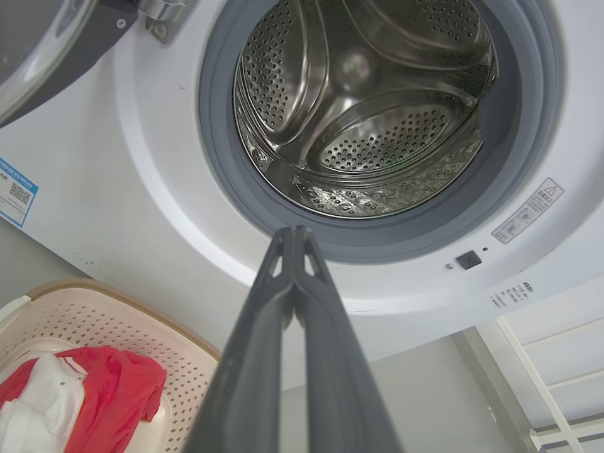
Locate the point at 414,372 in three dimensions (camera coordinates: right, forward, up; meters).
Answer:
(0.401, 1.118, -0.522)

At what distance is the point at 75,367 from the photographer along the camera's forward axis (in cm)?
39.2

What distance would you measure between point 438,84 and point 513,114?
37.7 cm

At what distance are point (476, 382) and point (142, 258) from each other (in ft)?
4.97

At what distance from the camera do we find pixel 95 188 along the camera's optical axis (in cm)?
37.9

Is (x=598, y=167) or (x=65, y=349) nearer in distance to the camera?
(x=598, y=167)

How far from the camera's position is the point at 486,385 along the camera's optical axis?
54.10 inches

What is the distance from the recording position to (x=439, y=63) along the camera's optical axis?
587mm

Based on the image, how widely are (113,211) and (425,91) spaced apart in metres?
0.61

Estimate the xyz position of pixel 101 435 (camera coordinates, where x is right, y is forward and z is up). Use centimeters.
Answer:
(-21.7, 33.2, -22.7)

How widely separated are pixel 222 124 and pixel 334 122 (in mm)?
414

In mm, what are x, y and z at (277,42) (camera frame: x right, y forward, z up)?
(-50, 617, 374)

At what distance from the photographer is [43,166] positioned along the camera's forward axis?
371 mm

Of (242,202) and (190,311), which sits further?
(190,311)

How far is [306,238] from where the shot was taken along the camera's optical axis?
0.10 meters

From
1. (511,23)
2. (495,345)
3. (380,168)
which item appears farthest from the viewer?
(495,345)

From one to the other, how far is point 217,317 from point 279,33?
1.800 ft

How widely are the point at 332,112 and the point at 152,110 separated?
437 mm

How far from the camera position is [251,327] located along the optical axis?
69mm

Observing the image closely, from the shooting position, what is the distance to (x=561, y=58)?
24.9 cm

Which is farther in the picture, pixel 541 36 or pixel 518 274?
pixel 518 274

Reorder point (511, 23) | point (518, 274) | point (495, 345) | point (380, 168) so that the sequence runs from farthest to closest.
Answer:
point (495, 345)
point (380, 168)
point (518, 274)
point (511, 23)

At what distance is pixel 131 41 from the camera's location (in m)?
0.29
